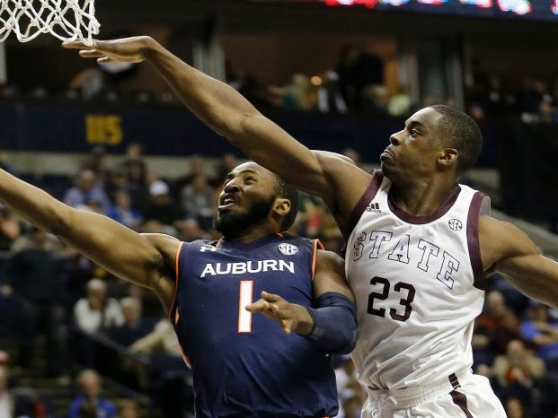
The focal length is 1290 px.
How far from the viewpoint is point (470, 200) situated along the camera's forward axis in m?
5.21

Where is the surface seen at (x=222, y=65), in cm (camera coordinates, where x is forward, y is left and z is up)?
(1906, 83, 212)

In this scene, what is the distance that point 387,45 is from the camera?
2083cm

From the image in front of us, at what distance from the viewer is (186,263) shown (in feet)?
17.2

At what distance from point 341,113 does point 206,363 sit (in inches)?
556

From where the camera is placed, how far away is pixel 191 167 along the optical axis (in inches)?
635

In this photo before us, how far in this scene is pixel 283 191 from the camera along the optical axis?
540cm

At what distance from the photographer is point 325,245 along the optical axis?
46.3 feet

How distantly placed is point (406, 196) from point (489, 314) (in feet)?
31.4

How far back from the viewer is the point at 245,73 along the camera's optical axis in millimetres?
19178

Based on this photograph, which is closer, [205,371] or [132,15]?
[205,371]

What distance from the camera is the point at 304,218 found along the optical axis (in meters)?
14.8

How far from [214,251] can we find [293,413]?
0.76 metres

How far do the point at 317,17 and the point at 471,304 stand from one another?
14.8m

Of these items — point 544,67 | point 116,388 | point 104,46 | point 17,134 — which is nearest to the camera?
point 104,46

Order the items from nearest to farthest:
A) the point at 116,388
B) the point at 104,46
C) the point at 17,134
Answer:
the point at 104,46
the point at 116,388
the point at 17,134

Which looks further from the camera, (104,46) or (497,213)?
(497,213)

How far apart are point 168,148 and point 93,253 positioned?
13.4 m

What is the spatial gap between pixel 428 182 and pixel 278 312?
103 cm

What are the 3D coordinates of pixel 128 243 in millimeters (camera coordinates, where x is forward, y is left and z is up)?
(5168, 596, -138)

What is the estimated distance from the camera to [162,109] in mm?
18305

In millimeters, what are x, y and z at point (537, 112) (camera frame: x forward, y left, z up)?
(20453, -4109, 1534)

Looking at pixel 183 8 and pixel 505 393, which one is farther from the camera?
pixel 183 8
